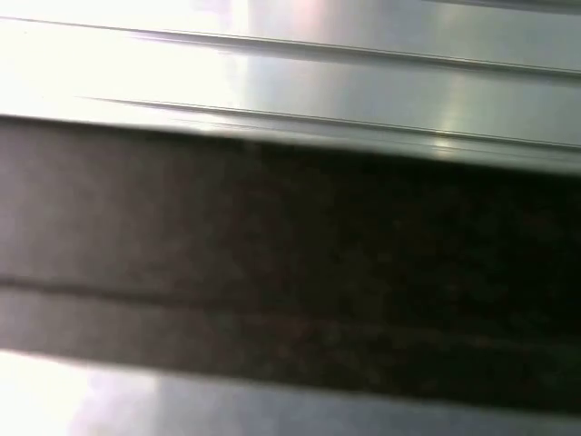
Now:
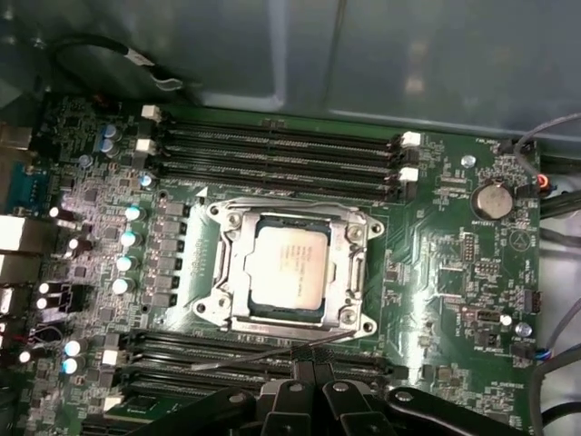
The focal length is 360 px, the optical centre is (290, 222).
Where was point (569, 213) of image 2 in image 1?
out of view
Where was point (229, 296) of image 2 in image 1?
out of view
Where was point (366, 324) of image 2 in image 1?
out of view
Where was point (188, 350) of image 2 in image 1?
out of view
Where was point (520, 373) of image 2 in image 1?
out of view
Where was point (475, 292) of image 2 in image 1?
out of view
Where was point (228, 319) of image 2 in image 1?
out of view
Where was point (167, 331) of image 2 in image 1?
out of view
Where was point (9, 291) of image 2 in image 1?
out of view
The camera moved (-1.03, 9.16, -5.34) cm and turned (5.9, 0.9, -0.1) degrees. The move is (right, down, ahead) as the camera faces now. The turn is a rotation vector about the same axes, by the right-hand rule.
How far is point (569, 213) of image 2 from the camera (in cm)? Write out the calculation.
Same point in image 1: out of view, so can't triangulate
Estimated depth: about 22.6 cm
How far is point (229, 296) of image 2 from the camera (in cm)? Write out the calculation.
Same point in image 1: out of view, so can't triangulate
Estimated depth: about 19.8 cm
